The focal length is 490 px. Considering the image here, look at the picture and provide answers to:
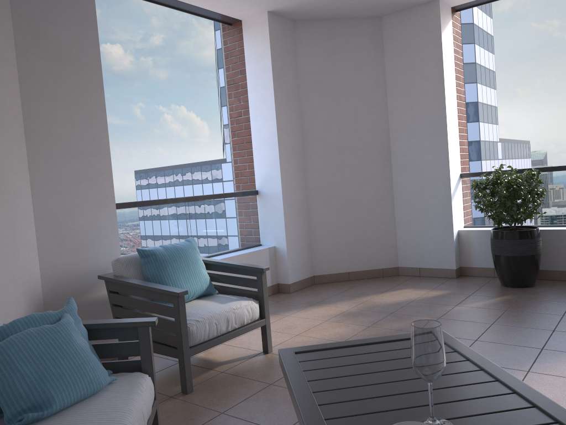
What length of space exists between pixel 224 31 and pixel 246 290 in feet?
10.4

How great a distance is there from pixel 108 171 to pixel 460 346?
2.64 meters

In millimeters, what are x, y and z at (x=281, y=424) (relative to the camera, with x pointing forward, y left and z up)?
(2353, 7, -1018)

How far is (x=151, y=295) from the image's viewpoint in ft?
9.52

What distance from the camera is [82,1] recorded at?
133 inches

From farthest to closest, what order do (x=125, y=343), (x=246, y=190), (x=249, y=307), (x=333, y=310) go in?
(x=246, y=190) > (x=333, y=310) > (x=249, y=307) > (x=125, y=343)

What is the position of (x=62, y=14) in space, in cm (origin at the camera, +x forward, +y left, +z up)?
(326, 147, 131)

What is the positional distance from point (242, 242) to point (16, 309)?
260 centimetres

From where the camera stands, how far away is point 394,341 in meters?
2.02

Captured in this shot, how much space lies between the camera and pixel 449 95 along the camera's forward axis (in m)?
5.19

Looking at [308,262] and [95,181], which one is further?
[308,262]

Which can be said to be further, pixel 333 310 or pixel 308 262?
pixel 308 262

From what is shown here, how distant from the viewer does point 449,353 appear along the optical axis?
1.83 metres

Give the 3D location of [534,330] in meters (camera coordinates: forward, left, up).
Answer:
(3.39, -1.74, -0.82)

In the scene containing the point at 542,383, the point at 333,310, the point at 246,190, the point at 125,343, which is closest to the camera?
the point at 125,343

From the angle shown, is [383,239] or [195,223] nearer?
[195,223]

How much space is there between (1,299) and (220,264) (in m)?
1.42

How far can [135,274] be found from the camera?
10.5 ft

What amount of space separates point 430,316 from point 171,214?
93.1 inches

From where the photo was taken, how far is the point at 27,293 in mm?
2879

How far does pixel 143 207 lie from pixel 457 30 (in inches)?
154

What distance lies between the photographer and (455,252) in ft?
17.1

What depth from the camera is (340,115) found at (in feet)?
17.8
